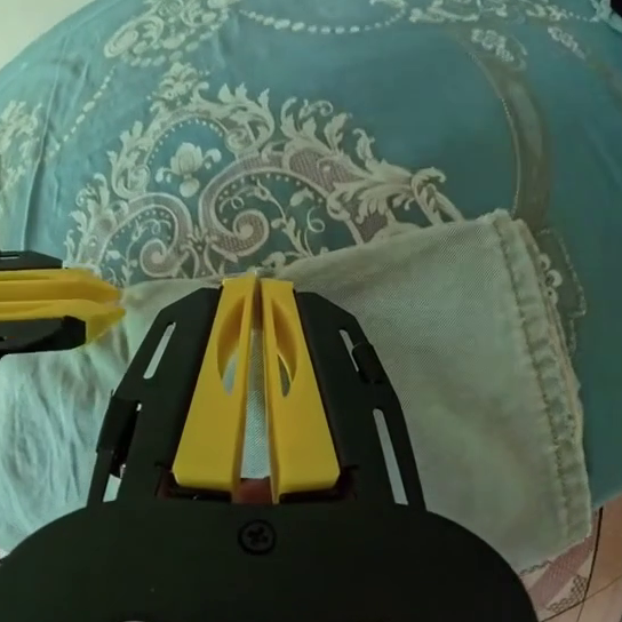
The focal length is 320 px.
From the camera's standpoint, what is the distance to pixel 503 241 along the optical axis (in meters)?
0.216

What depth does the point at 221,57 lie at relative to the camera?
0.317m

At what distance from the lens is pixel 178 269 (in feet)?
0.868

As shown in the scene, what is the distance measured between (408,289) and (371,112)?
0.581 feet

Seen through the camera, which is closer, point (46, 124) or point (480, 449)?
point (480, 449)

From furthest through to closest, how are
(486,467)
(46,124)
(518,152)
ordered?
(46,124)
(518,152)
(486,467)

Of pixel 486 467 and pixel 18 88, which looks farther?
pixel 18 88

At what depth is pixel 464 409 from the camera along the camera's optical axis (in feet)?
0.663

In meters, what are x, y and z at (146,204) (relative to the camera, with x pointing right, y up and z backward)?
(-0.166, 0.109, -0.286)

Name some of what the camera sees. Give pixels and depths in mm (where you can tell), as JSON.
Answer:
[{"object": "jeans", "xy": [449, 326], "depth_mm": 216}, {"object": "frayed hem", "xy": [558, 383]}]

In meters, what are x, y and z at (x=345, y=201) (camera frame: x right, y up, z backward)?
(0.030, 0.089, -0.255)

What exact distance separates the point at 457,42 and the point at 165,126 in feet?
1.184

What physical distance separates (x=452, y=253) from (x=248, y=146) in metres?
0.207

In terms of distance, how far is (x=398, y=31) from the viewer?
0.288 meters

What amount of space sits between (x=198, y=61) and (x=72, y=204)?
0.250 meters

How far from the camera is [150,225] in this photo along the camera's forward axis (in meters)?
0.280

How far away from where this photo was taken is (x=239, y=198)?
27.0cm

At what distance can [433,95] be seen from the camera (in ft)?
0.869
